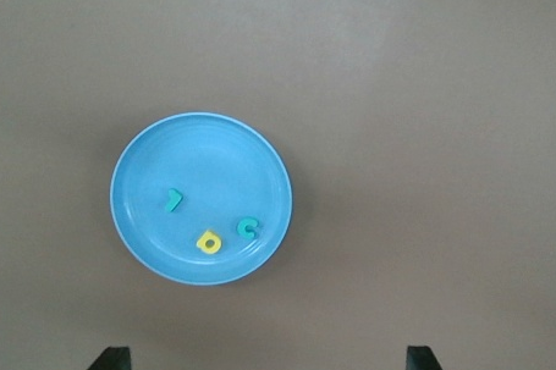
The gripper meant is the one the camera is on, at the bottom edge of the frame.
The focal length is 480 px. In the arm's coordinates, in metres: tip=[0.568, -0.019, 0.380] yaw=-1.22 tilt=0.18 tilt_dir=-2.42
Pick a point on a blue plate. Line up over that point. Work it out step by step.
Blue plate: pixel (199, 178)
Where the gripper would land: (267, 151)
Gap right in the image ~ -0.078 m
Gap up in the image ~ -0.031 m
Image right, in the arm's axes = (cos(yaw), sin(yaw)) = (cos(-1.22), sin(-1.22)) = (0.344, -0.939)
Image up, in the arm's axes = (-sin(yaw), cos(yaw)) = (0.939, 0.344)
Move = gap right * image right + gap up * image up = -0.078 * (0.344, -0.939) + (-0.031) * (0.939, 0.344) = (-0.056, 0.063) m
New position = tip + move = (0.568, -0.019) + (-0.056, 0.063) = (0.512, 0.044) m
Length of the move = sqrt((-0.056)**2 + 0.063**2) = 0.084 m
Lined up before moving (within 0.02 m)? 0.084 >= 0.02, so no
